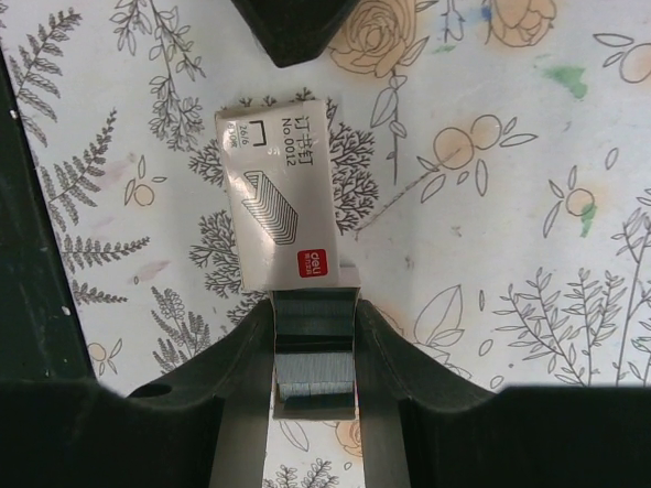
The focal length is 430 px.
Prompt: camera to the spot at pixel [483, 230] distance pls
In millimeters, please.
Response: approx. 138 mm

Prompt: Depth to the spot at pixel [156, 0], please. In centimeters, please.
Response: approx. 12.5 cm

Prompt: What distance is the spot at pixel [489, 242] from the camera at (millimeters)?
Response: approx. 139 mm

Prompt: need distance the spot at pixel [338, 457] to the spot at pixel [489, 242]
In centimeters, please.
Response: approx. 10.9 cm

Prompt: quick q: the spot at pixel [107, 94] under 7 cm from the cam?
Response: no

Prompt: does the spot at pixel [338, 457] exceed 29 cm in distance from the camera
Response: no

